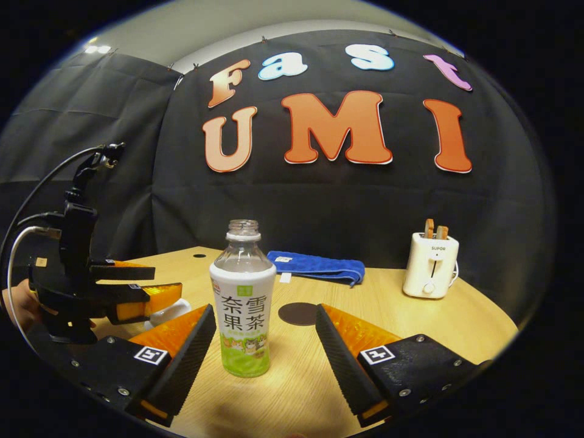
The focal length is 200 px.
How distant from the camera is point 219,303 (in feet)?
0.431

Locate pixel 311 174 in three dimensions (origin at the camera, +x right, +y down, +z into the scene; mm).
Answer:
(64, -154, 587)

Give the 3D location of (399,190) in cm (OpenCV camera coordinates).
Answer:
(31.2, -9.4, 49.6)

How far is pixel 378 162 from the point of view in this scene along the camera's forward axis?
506 mm

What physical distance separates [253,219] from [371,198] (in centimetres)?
39.9

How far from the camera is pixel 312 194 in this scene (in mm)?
591

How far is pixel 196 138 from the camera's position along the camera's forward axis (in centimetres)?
73.7

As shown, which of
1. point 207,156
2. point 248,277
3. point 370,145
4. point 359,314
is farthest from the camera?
point 207,156

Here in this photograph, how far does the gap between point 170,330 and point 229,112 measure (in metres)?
0.853

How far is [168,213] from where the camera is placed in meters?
0.809

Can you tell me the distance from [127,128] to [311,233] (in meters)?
1.070

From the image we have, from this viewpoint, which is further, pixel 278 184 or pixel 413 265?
pixel 278 184

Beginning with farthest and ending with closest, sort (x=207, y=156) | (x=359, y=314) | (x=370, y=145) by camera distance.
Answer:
(x=207, y=156) > (x=370, y=145) > (x=359, y=314)

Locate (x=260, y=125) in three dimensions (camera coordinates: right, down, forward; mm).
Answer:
(-102, -387, 628)

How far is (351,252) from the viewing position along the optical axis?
0.570 metres

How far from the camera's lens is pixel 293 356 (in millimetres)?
204

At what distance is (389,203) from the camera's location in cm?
51.1

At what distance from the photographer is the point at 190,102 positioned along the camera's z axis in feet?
2.492

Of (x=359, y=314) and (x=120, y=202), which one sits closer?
(x=359, y=314)

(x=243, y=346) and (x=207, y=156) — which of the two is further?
(x=207, y=156)

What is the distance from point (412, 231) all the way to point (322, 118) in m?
0.474

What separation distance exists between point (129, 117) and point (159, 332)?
1.166 m

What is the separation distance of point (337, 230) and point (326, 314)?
0.465 m
